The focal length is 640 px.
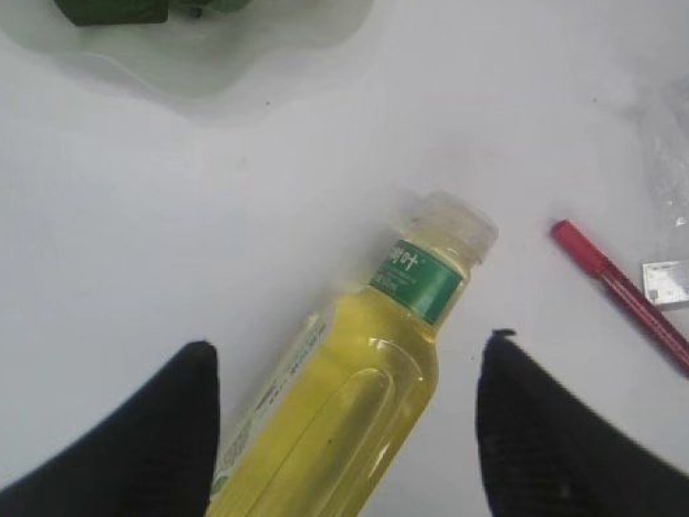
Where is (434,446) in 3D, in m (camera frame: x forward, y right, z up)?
(0.357, 0.049, -0.101)

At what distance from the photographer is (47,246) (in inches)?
12.64

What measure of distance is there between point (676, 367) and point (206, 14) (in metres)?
0.325

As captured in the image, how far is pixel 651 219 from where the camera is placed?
37.1 centimetres

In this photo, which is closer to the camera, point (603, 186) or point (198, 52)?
point (198, 52)

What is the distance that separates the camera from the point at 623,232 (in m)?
0.369

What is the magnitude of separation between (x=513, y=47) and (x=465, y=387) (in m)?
0.190

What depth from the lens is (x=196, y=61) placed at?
0.303 m

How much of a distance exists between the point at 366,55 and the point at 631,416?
251 mm

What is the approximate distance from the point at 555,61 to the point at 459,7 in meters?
0.063

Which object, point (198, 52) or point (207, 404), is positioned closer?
point (207, 404)

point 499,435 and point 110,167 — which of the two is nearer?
point 499,435

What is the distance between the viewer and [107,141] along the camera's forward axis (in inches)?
12.71

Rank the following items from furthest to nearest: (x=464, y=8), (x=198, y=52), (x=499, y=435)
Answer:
(x=464, y=8) > (x=198, y=52) > (x=499, y=435)

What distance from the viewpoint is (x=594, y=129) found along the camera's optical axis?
36.4 centimetres

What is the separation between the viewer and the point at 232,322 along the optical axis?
1.106 feet

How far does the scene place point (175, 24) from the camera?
314mm

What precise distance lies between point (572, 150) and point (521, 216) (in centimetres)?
4.8

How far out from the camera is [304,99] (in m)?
0.337

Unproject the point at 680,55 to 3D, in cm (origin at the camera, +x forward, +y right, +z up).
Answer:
(36.9, 19.4, 11.8)

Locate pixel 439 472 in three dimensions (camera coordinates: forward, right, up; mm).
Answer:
(358, 51, -115)

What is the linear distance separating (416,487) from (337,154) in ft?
0.605

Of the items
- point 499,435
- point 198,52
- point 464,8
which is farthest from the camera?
point 464,8
